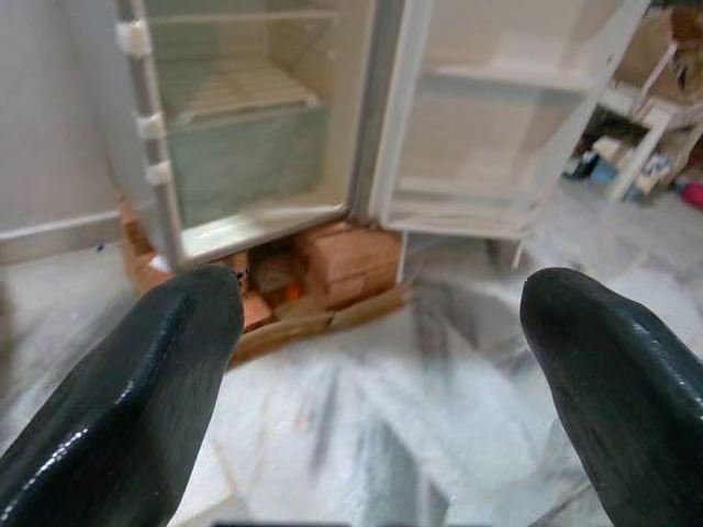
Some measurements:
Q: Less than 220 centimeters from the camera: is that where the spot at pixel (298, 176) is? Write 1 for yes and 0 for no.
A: 1
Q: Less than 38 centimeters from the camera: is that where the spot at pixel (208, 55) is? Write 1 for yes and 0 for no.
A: 0
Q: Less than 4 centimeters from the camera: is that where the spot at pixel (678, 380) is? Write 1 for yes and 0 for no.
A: 0
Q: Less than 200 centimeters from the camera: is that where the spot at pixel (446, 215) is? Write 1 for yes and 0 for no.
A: 1
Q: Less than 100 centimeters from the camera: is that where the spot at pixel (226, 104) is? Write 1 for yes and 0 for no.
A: 1
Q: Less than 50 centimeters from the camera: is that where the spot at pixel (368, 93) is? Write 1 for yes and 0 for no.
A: 0
